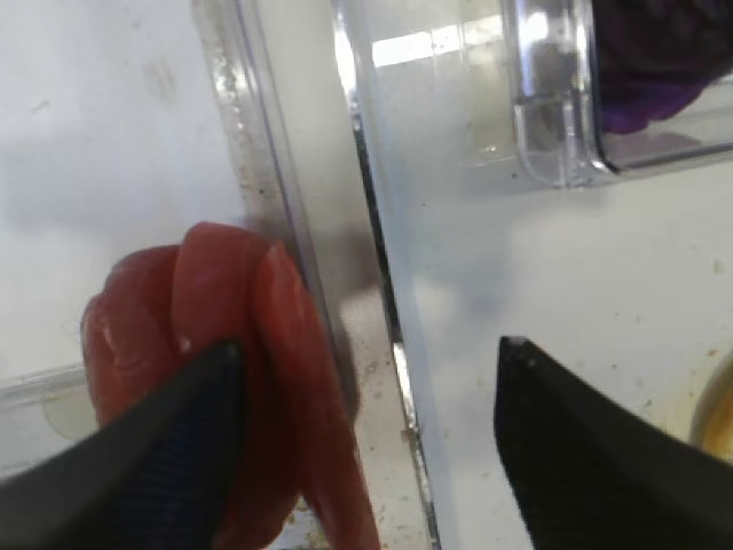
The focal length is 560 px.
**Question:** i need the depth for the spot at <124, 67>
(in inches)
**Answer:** 6.2 in, roughly.

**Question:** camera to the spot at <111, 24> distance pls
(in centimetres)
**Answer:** I'd say 15.5 cm.

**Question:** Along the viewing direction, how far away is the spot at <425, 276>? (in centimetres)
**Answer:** That's 17.3 cm.

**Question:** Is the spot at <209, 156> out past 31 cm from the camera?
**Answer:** no

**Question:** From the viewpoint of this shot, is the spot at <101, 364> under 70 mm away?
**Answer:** no

